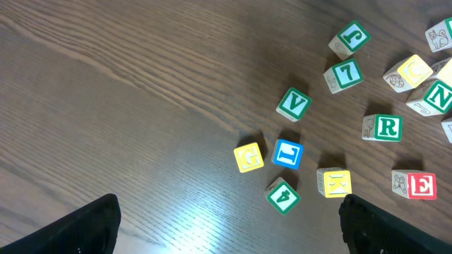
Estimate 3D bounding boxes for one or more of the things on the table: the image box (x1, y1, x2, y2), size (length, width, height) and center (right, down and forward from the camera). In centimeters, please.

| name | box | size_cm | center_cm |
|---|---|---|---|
| yellow letter block | [383, 54, 433, 92] | [3.5, 3.4, 3.1] | [21.7, -6.4, 27.6] |
| green letter block | [362, 114, 403, 142] | [3.5, 2.9, 3.0] | [18.7, 0.2, 27.6] |
| yellow letter block | [317, 167, 352, 198] | [3.2, 3.2, 3.0] | [13.0, 6.6, 27.8] |

